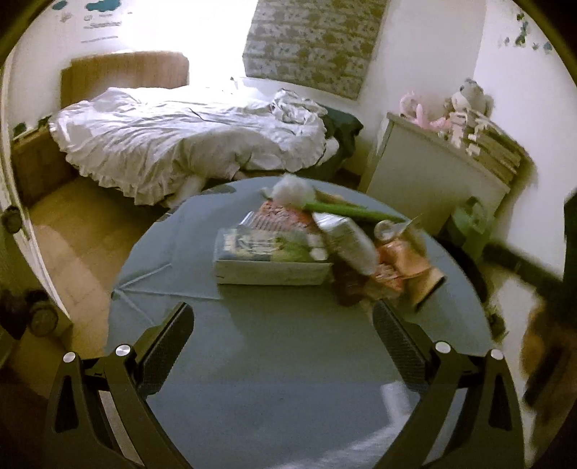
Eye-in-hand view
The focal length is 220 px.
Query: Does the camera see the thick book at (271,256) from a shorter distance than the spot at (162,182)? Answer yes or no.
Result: yes
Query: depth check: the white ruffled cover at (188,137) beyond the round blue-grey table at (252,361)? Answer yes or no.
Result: yes
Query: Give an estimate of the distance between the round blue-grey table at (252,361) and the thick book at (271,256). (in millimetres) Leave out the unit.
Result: 100
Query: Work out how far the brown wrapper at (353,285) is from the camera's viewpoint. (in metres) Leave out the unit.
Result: 0.238
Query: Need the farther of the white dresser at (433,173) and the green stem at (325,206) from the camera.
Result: white dresser
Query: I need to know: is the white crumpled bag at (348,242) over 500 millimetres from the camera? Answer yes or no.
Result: no
